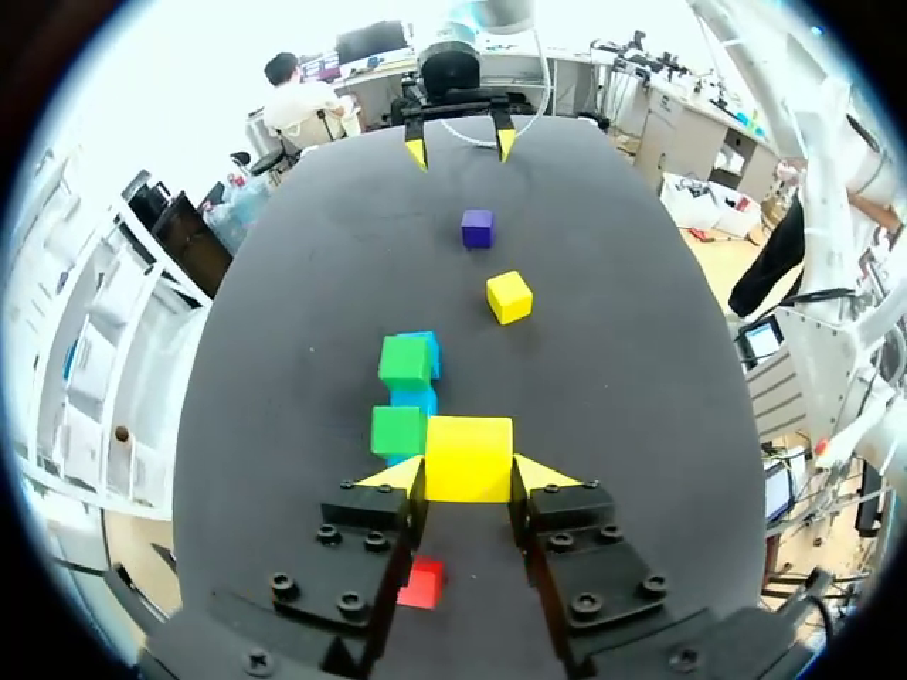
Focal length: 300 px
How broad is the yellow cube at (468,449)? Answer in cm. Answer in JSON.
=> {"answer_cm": 3.0}
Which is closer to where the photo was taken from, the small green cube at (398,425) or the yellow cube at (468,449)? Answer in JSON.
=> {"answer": "yellow cube"}
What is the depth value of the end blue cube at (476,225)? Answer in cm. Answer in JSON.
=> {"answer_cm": 29.1}
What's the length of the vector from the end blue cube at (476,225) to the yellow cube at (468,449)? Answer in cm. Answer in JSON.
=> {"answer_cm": 25.0}
